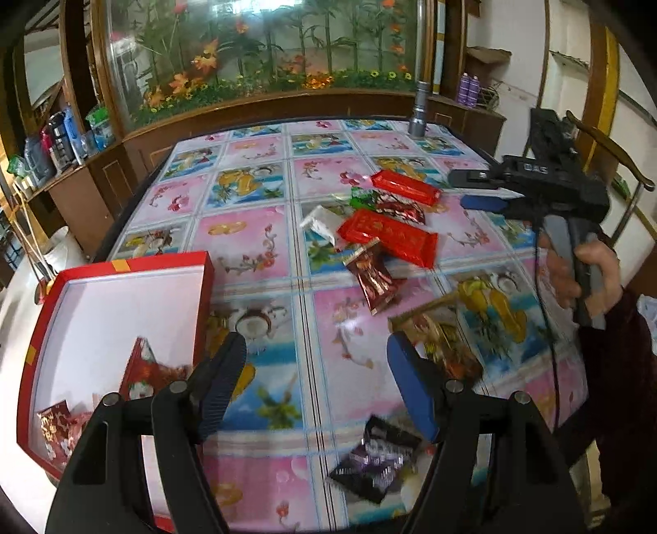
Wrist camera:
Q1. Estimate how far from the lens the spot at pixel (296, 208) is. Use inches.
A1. 13.4 inches

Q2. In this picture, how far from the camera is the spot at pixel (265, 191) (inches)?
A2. 14.8 inches

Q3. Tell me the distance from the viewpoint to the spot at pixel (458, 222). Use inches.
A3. 12.6 inches

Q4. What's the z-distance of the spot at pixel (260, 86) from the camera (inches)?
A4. 42.0 inches

